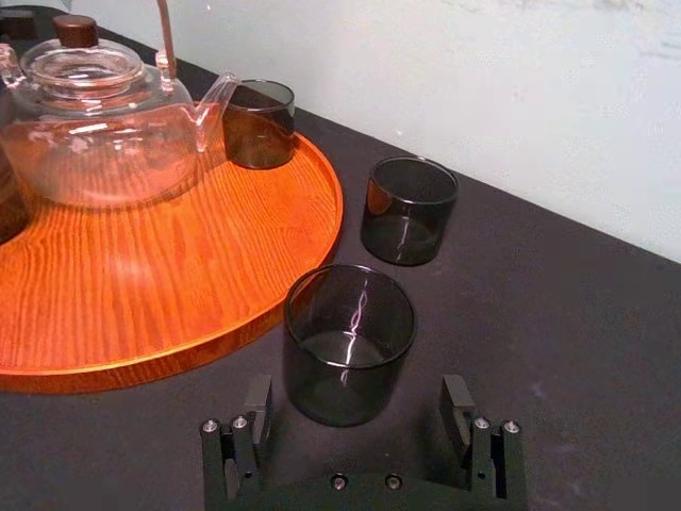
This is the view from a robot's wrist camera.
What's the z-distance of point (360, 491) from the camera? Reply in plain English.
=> About 12.0 cm from the camera.
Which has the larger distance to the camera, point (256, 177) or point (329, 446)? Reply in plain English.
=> I think point (256, 177).
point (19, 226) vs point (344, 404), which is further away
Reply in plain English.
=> Point (19, 226) is further.
